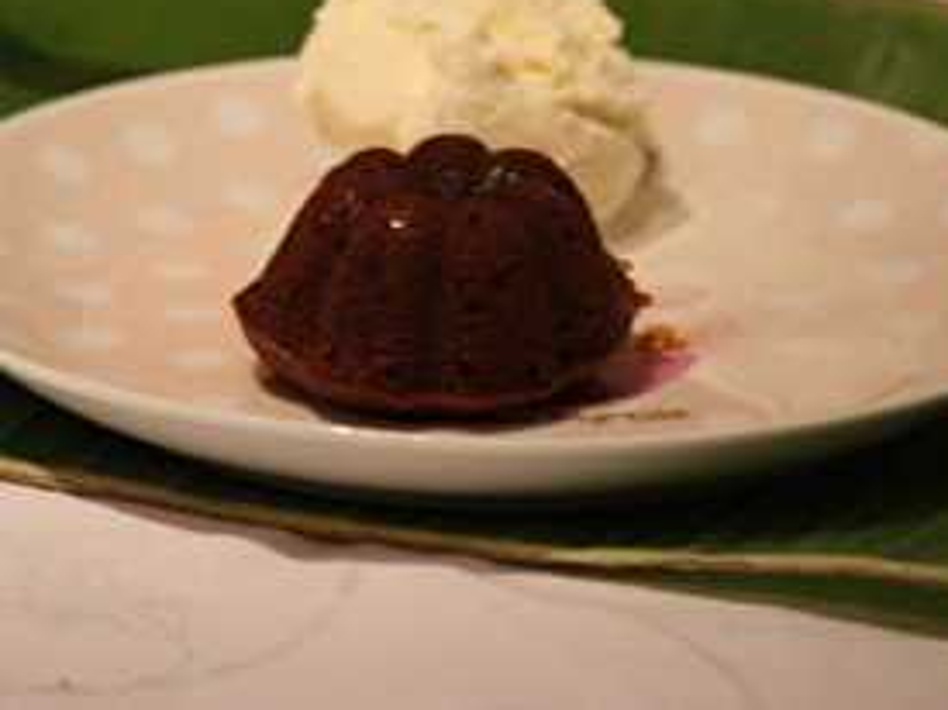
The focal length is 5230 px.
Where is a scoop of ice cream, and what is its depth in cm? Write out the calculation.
Position in the image: (477, 67)
Edge pixels: (315, 22), (642, 108)
Apparent span = √((642 − 315)² + (108 − 22)²) = 338 px
Actual span ≈ 4.8 cm
Depth = focal length × actual span ÷ apparent span = 5230 × 4.8 ÷ 338 = 74.3 cm
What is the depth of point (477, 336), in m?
0.690
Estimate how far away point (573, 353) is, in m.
0.696
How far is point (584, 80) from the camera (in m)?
0.740
